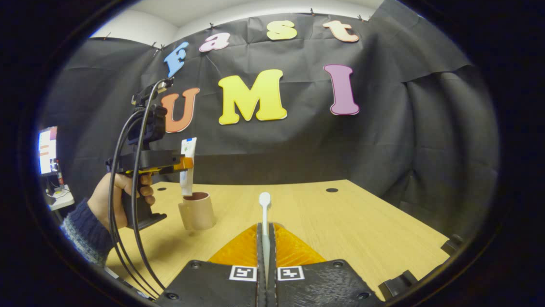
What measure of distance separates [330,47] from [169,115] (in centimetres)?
109.7

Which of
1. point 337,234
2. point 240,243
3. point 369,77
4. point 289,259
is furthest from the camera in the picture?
point 369,77

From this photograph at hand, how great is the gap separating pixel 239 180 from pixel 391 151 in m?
0.848

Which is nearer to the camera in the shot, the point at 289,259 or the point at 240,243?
the point at 289,259

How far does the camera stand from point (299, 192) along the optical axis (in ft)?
2.100

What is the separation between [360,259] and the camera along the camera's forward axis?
0.636 ft

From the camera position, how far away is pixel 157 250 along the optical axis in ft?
0.684

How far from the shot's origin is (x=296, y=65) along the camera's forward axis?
2.246 feet

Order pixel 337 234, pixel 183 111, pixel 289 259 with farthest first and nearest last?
pixel 183 111 → pixel 337 234 → pixel 289 259

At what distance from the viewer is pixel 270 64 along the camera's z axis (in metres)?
0.707

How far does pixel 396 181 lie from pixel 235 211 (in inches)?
33.51

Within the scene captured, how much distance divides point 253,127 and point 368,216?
2.129ft

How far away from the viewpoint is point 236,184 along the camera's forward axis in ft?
2.684

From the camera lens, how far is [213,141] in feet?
2.587

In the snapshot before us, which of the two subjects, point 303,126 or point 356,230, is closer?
point 356,230

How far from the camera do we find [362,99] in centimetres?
63.7

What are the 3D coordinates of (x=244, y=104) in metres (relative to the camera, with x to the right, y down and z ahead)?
(-0.138, -0.280, 0.745)

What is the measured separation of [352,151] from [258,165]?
1.566 ft

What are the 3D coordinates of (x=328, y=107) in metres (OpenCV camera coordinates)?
(0.259, -0.244, 0.660)

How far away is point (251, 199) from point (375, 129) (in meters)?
0.707

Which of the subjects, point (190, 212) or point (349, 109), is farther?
point (349, 109)

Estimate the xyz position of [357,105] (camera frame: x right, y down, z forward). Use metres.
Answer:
(0.414, -0.263, 0.639)

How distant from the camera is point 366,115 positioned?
0.649 m
